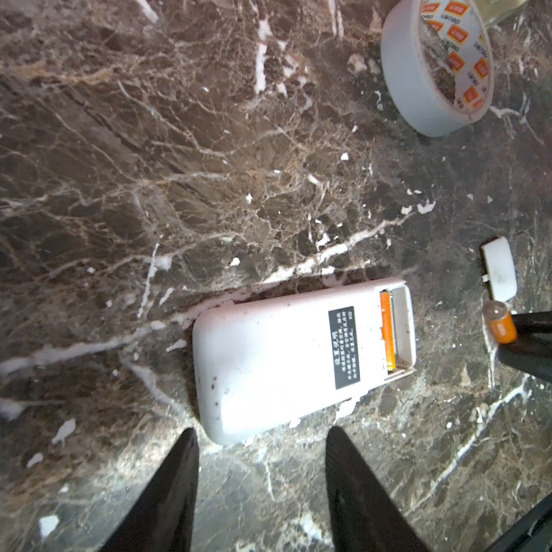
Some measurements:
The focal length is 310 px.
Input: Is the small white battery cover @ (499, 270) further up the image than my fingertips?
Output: Yes.
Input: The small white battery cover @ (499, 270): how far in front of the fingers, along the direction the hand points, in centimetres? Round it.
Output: ~16 cm.
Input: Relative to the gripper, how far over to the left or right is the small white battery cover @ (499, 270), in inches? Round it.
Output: 8 in right.
